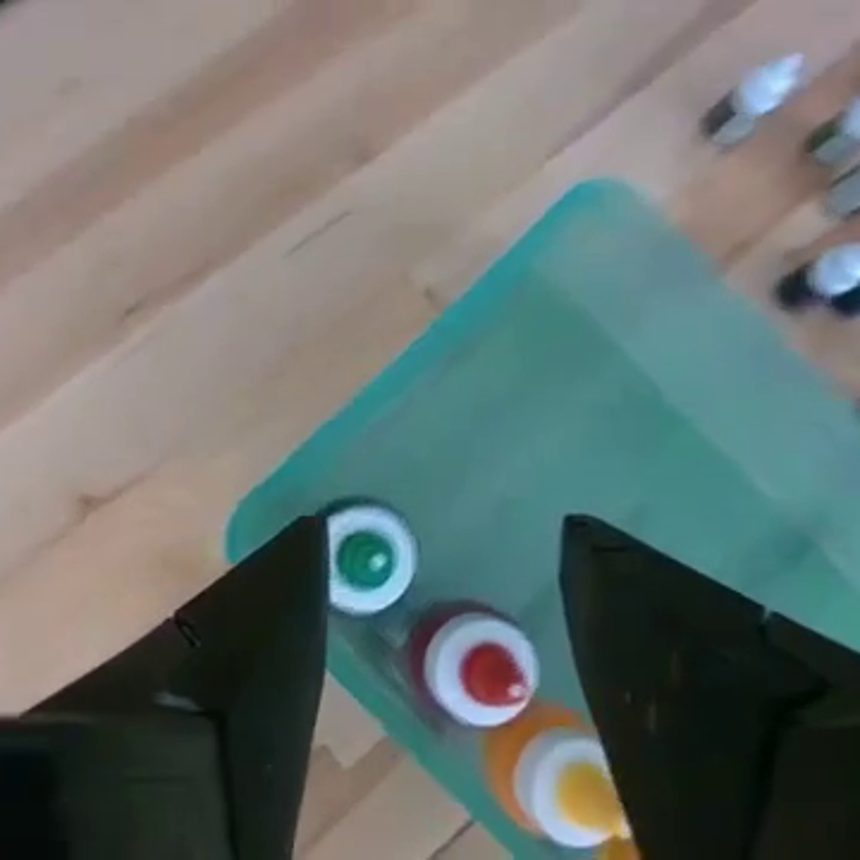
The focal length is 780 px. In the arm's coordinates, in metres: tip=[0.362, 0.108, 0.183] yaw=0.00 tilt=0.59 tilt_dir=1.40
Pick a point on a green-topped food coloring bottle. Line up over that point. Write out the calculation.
Green-topped food coloring bottle: pixel (366, 557)
Where the gripper would land: (387, 578)
Offset right in the image: about -0.006 m
Offset up in the image: about 0.005 m
Image right, in the arm's axes = (cos(yaw), sin(yaw)) = (cos(0.00), sin(0.00)) = (1.000, 0.000)
Image up, in the arm's axes = (-sin(yaw), cos(yaw)) = (0.000, 1.000)
Move = offset right * image right + offset up * image up = -0.006 * (1.000, 0.000) + 0.005 * (0.000, 1.000) = (-0.006, 0.005) m
Goal = tip + move = (0.362, 0.108) + (-0.006, 0.005) = (0.356, 0.113) m
Distance to move = sqrt((-0.006)^2 + 0.005^2) = 0.008 m
Lined up before the move (within 0.02 m)? 0.008 < 0.02, so yes
